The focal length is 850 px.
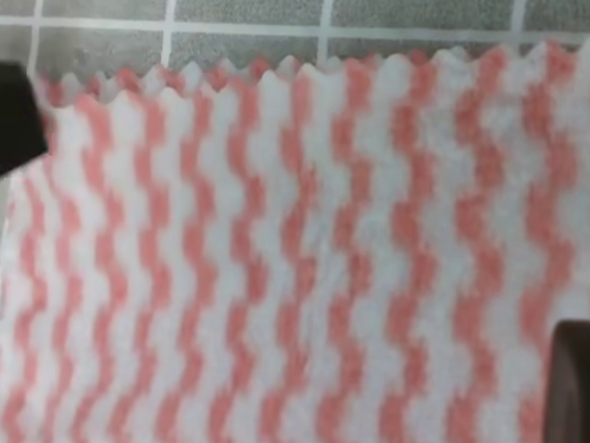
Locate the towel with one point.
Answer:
(341, 290)

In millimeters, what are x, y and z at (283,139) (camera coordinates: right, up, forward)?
(-3, 20, 211)

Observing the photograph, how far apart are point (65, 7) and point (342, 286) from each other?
12.1 centimetres

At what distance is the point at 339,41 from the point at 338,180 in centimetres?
3.4

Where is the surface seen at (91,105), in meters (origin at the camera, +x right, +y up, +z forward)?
(-0.057, 0.032, 0.241)

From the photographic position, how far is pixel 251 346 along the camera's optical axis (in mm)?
211

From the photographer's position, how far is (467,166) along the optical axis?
0.618 feet

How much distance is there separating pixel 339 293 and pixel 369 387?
2.3 cm

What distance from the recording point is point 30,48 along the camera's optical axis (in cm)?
25.6

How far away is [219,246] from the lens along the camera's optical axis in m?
0.22

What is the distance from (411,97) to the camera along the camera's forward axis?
0.641ft

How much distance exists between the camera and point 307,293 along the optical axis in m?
0.20

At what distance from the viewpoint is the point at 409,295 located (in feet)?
0.63

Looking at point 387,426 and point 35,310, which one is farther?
point 35,310

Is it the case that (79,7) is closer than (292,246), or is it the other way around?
(292,246)

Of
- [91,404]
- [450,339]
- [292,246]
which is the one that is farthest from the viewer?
[91,404]

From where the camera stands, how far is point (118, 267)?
0.761 feet

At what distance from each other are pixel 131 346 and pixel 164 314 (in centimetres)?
1.3
